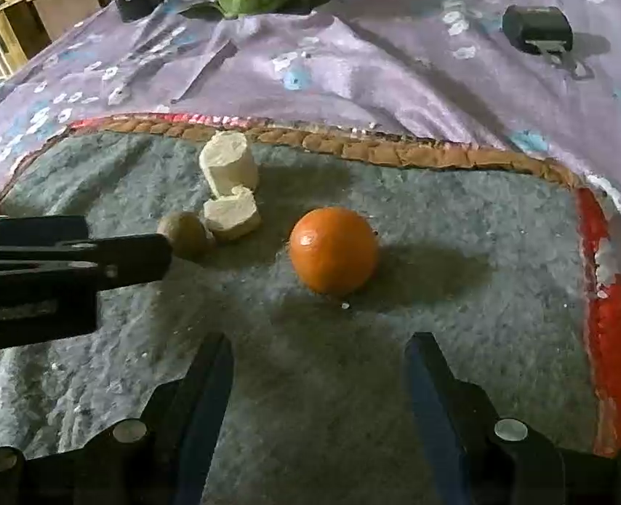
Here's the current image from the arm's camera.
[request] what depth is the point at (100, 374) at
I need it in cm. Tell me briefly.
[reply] 17.9cm or so.
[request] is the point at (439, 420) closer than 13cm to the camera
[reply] Yes.
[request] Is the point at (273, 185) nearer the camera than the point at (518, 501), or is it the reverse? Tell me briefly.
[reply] The point at (518, 501), I think.
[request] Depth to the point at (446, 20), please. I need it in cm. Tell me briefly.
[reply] Close to 34.0cm.
